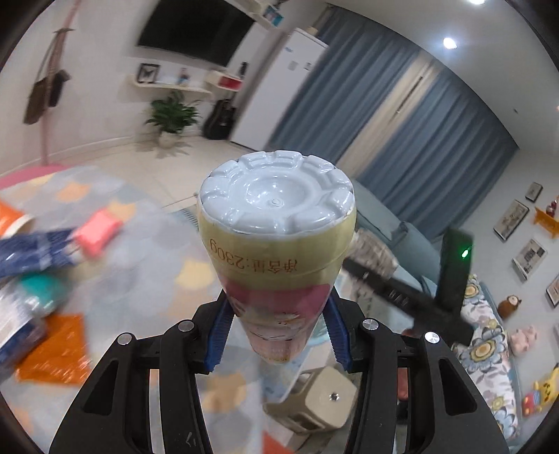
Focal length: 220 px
Q1. which of the spot at pixel (291, 135) and the spot at pixel (193, 176) does the camera see from farther away
Tell me briefly.
A1. The spot at pixel (291, 135), by depth.

Q2. How far into the scene is the spot at pixel (397, 170), counting from the camera? [cm] Tell me briefly.
A2. I'd estimate 232.3cm.

Q3. Tell me how far into the scene the spot at pixel (237, 365) sits, measured from the camera. [cm] Tell me briefly.
A3. I'd say 19.7cm.

Q4. Estimate the camera's range to the spot at pixel (153, 278). [cm] Tell me briefly.
A4. Its depth is about 21.3cm.

Q5. Pick the farther one: the spot at pixel (156, 322) or the spot at pixel (461, 261). Tell me briefly.
A5. I'd go with the spot at pixel (156, 322).

Q6. Say how far the spot at pixel (291, 135) is from the spot at pixel (153, 278). [cm] Tell me briefly.
A6. ~285.4cm

